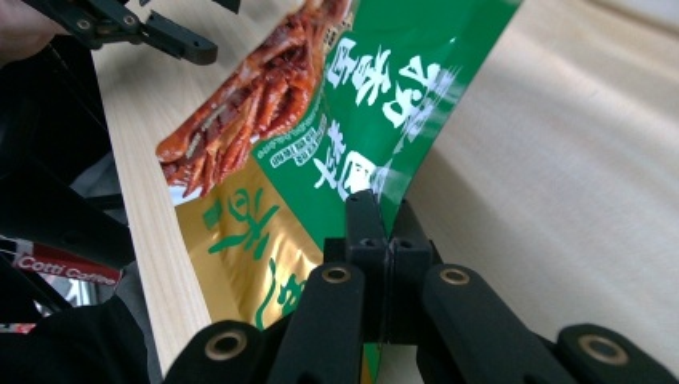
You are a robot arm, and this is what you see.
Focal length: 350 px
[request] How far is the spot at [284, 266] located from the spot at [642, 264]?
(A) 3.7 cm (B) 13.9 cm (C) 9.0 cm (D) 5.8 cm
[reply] (B) 13.9 cm
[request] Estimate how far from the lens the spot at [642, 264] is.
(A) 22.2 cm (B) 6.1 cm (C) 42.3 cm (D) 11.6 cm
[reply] (D) 11.6 cm
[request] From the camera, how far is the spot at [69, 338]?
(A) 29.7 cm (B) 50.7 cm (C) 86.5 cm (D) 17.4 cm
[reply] (A) 29.7 cm
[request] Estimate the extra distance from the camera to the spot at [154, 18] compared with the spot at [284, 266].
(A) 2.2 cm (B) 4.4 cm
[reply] (B) 4.4 cm
